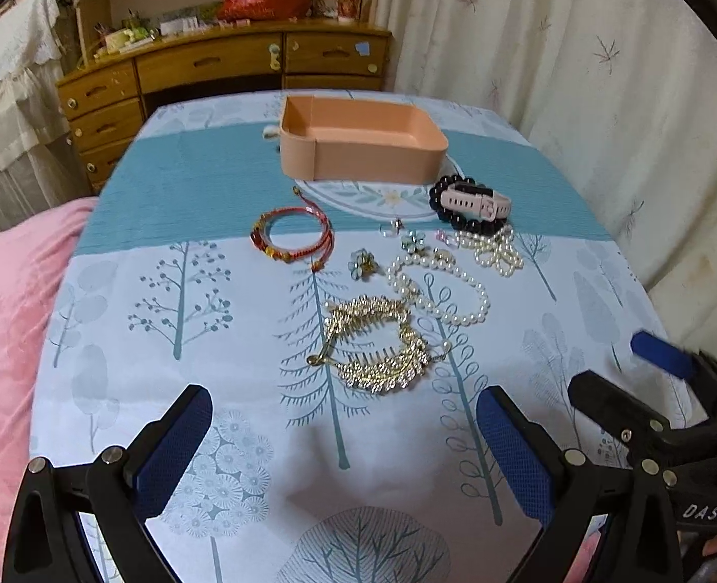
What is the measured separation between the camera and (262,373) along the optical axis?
18.3 centimetres

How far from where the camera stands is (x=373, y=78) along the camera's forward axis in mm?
903

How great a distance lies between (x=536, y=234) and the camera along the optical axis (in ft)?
1.00

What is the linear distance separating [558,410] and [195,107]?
1.992ft

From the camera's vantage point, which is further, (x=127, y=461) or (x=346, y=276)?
(x=346, y=276)

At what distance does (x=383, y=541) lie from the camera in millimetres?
134

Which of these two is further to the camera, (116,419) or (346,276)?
(346,276)

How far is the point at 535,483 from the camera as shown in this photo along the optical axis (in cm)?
6.3

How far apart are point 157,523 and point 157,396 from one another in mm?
82

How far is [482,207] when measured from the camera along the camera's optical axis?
258 mm

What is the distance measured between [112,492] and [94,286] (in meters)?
0.23

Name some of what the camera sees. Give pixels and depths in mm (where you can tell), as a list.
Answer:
- black bead bracelet (435,194)
- red cord bracelet (294,230)
- peach box (363,139)
- tree-print cloth (251,360): 186 mm
- gold hair comb (377,348): 204 mm
- pearl bracelet (439,285)

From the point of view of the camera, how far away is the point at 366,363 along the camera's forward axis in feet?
0.61

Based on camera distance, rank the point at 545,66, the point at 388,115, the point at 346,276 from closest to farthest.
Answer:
the point at 346,276, the point at 388,115, the point at 545,66

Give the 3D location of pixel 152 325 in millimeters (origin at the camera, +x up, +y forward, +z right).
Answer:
(-23, 188, -145)

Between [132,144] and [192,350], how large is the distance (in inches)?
13.95

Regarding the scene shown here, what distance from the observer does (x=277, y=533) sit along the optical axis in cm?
13.0

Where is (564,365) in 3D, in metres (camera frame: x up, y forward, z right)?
(-0.059, 0.214, 0.170)
